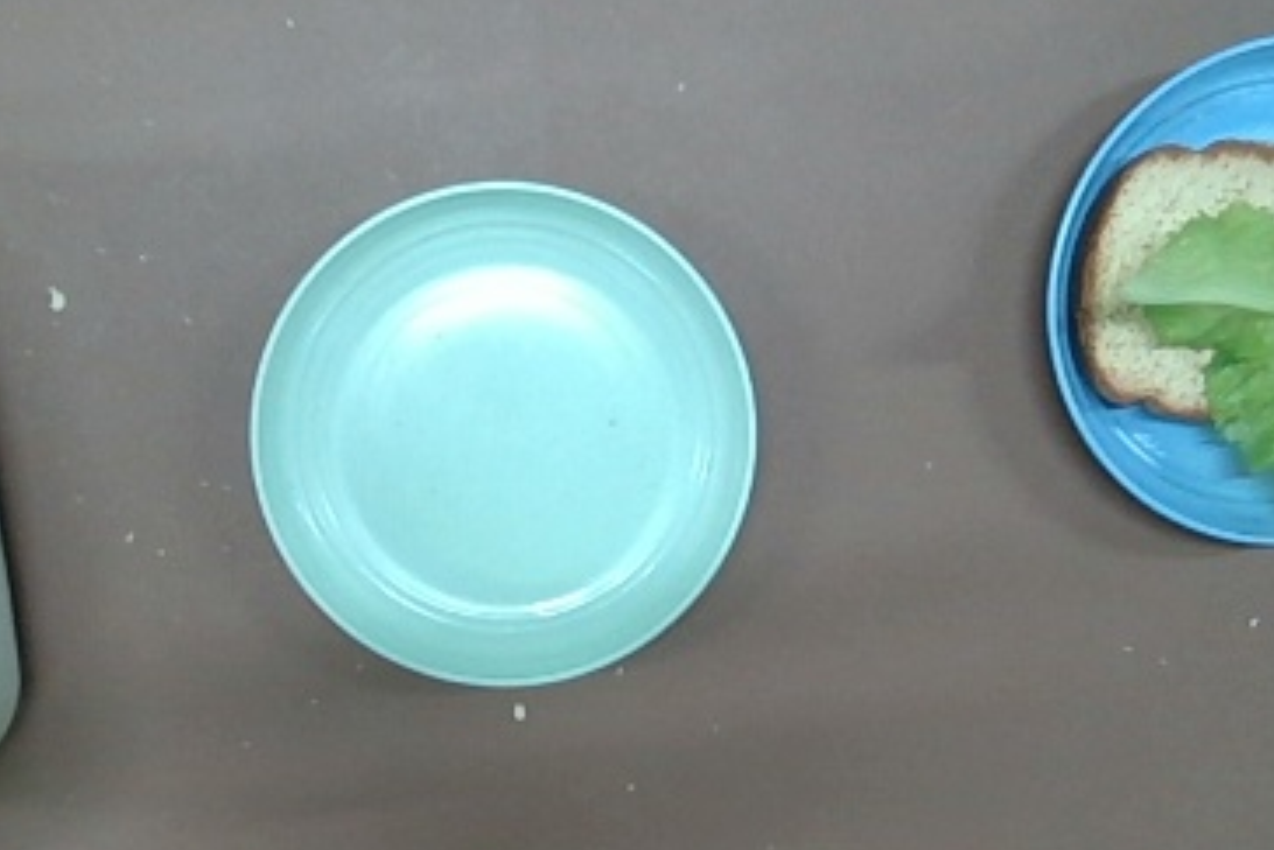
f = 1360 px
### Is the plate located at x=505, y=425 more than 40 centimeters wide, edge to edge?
no

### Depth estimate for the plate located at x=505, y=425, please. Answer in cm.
54.9 centimeters from the camera.

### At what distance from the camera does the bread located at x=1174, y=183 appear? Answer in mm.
I'd estimate 523 millimeters.

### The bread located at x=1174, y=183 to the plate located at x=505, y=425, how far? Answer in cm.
Around 27.7 centimeters.

